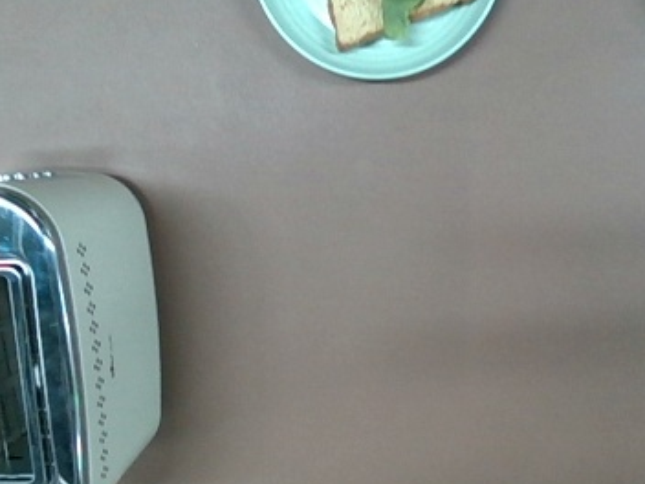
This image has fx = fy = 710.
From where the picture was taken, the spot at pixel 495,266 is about 601 mm away.
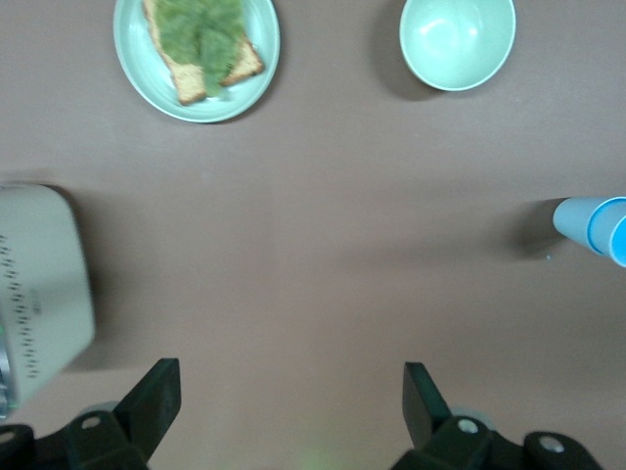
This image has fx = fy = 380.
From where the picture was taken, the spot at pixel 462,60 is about 482 mm away.
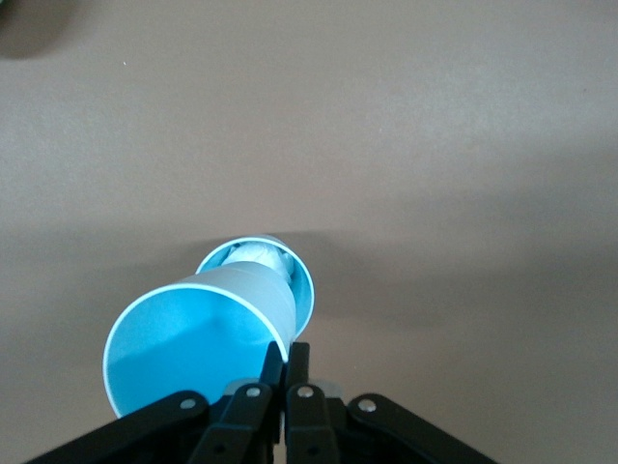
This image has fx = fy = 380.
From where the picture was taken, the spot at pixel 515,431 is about 357 mm away.
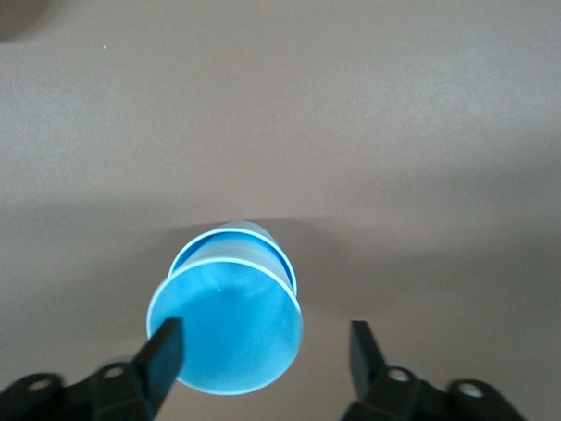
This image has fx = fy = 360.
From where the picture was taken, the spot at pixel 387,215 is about 291 mm away.
